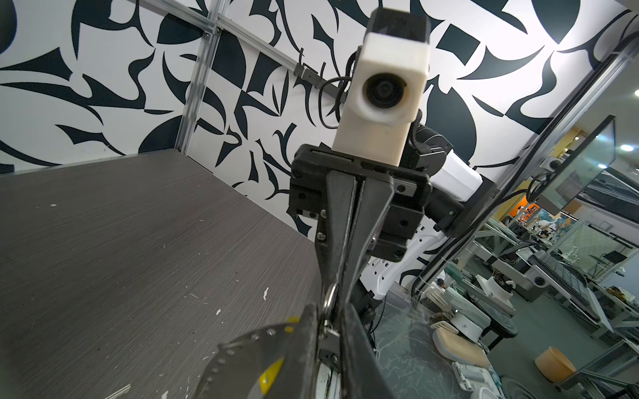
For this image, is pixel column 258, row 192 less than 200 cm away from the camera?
Yes.
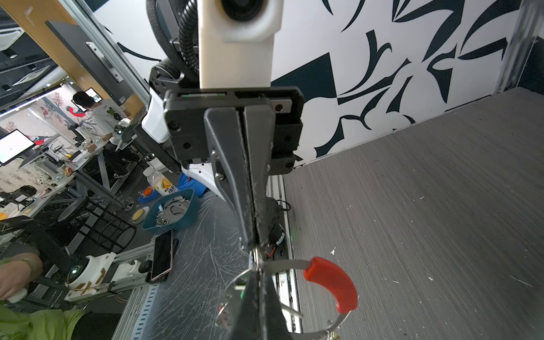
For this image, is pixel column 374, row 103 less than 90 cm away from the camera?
Yes.
